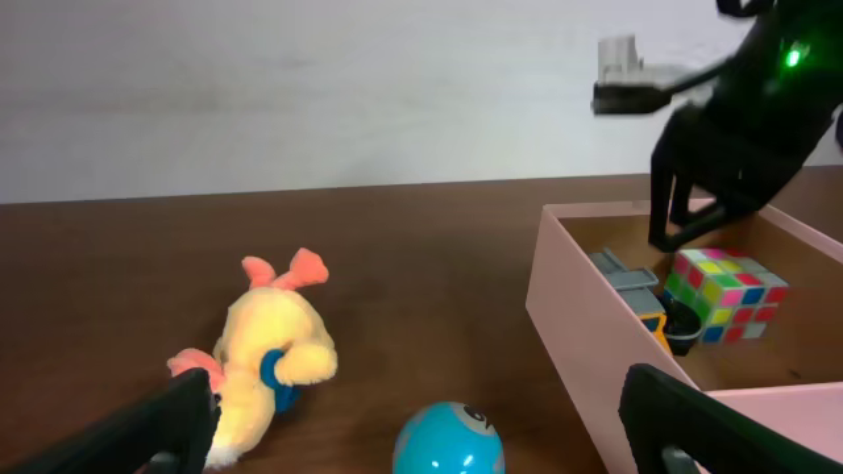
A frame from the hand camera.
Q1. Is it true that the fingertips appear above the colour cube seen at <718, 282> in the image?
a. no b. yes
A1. a

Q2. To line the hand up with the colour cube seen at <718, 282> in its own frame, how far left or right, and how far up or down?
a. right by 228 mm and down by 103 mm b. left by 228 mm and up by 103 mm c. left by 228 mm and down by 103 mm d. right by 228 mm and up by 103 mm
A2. a

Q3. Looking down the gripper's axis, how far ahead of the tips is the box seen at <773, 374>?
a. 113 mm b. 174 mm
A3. b

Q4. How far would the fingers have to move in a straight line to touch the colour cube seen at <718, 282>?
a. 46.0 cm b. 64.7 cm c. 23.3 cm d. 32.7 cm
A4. d

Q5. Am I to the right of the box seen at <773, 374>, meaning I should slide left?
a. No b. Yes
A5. a

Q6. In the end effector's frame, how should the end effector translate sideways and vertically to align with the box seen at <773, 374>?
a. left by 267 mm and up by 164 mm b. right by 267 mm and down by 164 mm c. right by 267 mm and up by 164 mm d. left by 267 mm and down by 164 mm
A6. b

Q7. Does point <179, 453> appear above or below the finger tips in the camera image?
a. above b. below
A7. b

